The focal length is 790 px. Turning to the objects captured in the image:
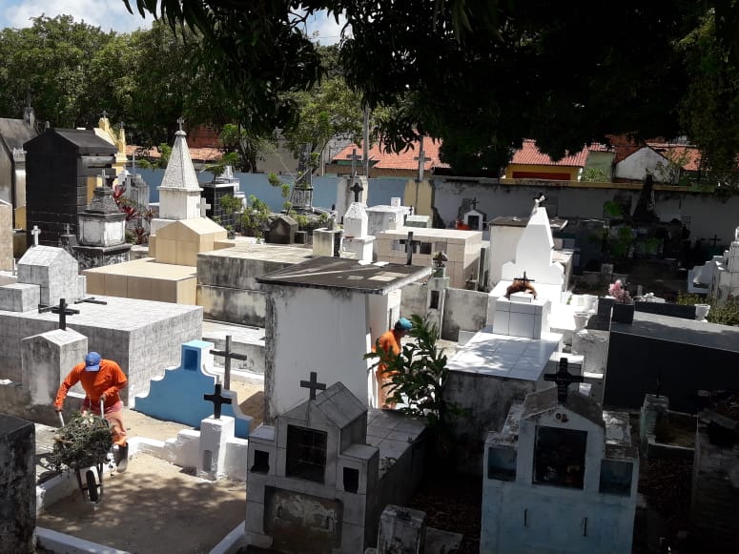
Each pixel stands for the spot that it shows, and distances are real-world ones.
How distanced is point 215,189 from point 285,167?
15974 mm

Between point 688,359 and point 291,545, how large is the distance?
5225mm

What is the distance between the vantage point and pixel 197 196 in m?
18.4

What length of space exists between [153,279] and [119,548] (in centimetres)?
816

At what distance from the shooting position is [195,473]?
822cm

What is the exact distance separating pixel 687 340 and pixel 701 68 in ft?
16.7

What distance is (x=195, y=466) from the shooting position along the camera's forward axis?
8278 mm

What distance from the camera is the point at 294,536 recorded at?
6.36 meters

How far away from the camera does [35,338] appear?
9167 millimetres

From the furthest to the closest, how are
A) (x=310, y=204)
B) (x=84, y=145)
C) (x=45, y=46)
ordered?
(x=45, y=46) → (x=310, y=204) → (x=84, y=145)

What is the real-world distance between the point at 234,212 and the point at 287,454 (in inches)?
671

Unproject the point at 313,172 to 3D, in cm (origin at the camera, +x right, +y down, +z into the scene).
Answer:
(-253, -470, 3515)

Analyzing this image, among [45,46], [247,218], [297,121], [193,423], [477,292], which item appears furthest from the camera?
[45,46]

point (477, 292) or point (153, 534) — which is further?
point (477, 292)

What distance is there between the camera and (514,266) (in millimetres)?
14165

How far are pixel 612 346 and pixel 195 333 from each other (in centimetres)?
600

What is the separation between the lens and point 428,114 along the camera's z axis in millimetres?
7833

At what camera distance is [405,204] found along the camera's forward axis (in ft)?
91.0

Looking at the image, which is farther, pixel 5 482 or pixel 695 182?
pixel 695 182

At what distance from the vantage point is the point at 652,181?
24.4m

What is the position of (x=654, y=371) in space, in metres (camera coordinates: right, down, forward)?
(3.32, 1.10, 9.31)

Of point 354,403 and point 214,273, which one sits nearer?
point 354,403

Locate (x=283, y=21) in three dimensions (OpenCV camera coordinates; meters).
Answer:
(-0.73, -2.16, 6.61)
